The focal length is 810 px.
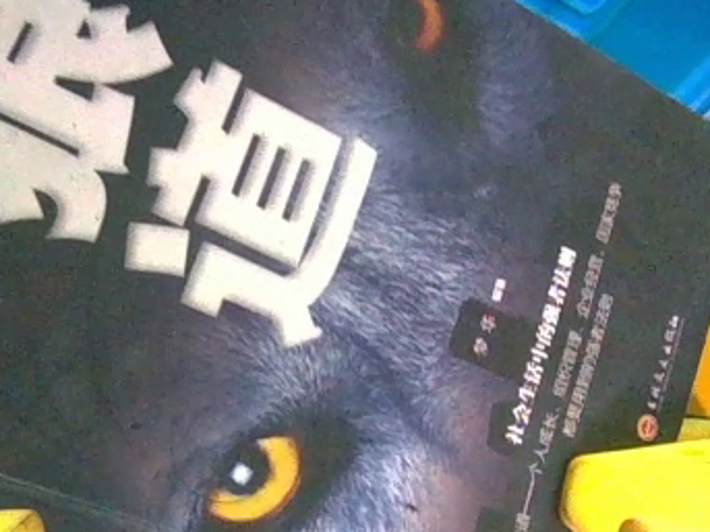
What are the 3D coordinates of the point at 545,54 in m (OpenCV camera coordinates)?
(0.044, -0.049, 0.191)

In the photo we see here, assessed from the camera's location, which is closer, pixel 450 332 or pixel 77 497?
pixel 77 497

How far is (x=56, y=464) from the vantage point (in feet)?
0.422

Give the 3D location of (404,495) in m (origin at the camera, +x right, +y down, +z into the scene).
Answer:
(0.010, 0.046, 0.163)

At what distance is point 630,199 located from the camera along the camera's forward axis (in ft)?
0.653

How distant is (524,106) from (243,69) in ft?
0.225

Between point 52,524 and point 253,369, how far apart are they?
4.3cm

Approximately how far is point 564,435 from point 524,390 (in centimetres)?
1.5

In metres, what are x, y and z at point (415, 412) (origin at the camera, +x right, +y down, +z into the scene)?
(0.012, 0.030, 0.166)

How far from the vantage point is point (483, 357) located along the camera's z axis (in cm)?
17.6

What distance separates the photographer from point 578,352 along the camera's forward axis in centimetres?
18.8

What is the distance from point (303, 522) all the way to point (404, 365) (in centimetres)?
3.7

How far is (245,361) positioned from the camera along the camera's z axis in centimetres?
14.9

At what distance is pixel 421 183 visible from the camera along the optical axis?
6.76 inches

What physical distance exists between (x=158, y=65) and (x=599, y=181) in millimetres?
108

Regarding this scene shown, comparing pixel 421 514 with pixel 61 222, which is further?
pixel 421 514

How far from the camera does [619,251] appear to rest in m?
0.196

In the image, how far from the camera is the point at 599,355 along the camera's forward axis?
191 mm

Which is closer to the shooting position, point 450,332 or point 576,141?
point 450,332

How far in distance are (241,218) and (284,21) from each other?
0.135 feet

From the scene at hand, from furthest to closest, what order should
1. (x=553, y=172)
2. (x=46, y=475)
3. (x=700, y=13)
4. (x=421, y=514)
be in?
(x=700, y=13) > (x=553, y=172) > (x=421, y=514) > (x=46, y=475)

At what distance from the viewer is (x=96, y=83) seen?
0.458 ft

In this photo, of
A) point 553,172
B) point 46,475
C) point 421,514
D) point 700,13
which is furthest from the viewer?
point 700,13
